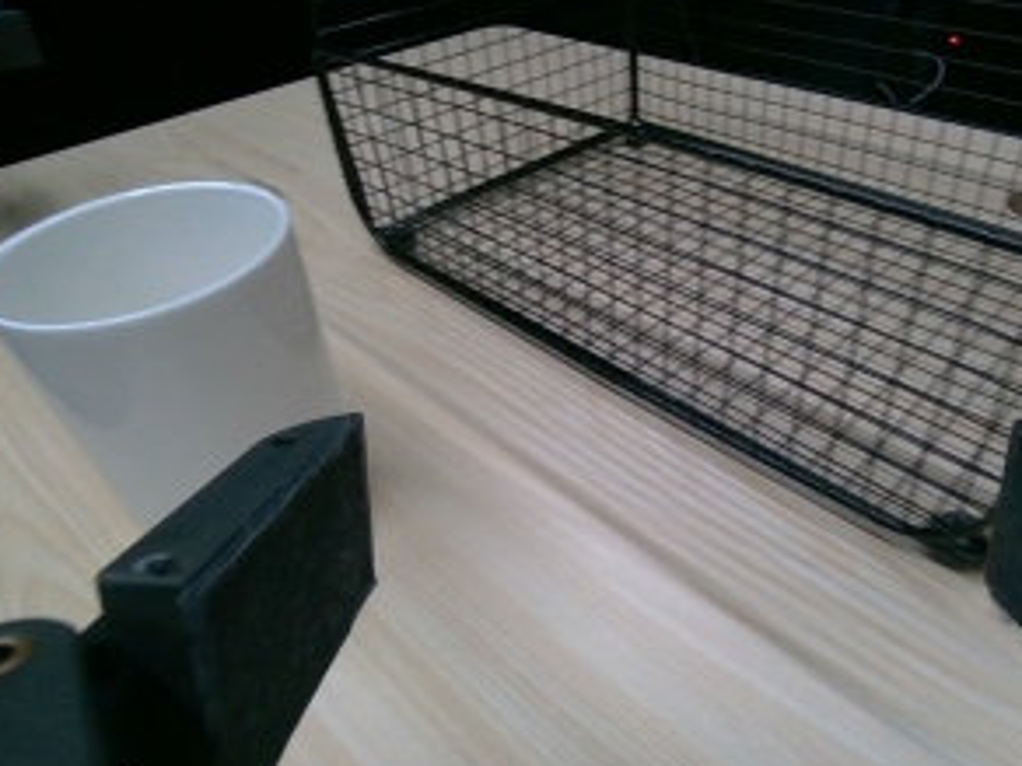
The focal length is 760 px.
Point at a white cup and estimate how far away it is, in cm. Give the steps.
Position in the image: (138, 323)
Endpoints: (50, 399), (296, 252)
Span in the image = √((296 - 50)² + (399 - 252)²) = 287 px
Physical span ≈ 6.4 cm
Distance from the camera = focal length · physical span / span in the image = 760 · 6.4 / 287 = 16.9 cm
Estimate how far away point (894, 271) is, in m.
0.363
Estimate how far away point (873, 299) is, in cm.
34.4
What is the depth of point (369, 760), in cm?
19.0
